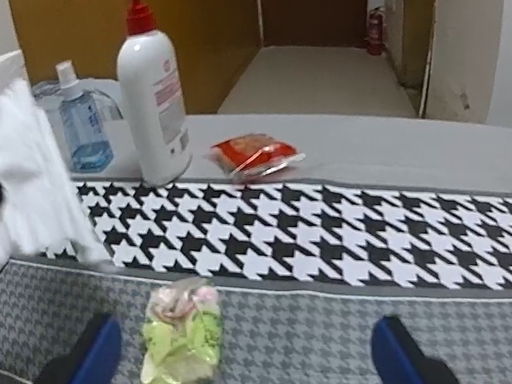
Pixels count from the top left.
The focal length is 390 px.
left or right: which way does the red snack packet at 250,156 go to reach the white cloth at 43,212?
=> left
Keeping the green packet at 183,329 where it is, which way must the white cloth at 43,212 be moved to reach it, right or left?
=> right
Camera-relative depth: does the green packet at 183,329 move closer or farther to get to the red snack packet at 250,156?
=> farther
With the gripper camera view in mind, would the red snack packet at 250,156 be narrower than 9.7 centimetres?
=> yep
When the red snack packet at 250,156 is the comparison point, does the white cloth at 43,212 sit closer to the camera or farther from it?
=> closer
